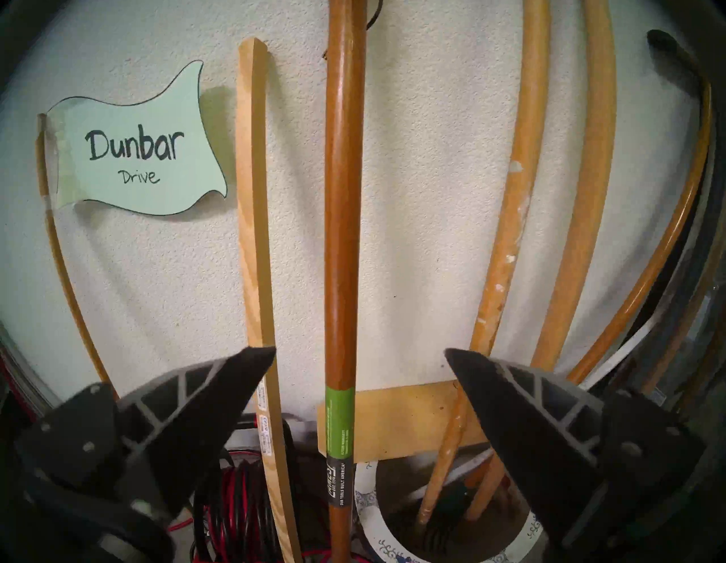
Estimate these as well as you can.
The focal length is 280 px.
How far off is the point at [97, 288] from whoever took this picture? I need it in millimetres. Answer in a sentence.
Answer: Along the camera's viewing axis, the point at [97, 288] is 353 millimetres out.
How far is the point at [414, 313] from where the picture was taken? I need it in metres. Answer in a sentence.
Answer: Looking through the camera, the point at [414, 313] is about 0.456 metres away.
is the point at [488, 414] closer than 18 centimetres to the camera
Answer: Yes.
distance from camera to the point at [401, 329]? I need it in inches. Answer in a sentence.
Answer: The distance from the camera to the point at [401, 329] is 18.7 inches.
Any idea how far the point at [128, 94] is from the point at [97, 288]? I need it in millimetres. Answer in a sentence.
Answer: Between the point at [128, 94] and the point at [97, 288], the distance is 287 millimetres.
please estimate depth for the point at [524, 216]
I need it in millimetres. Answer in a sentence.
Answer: Measured from the camera, the point at [524, 216] is 232 millimetres away.
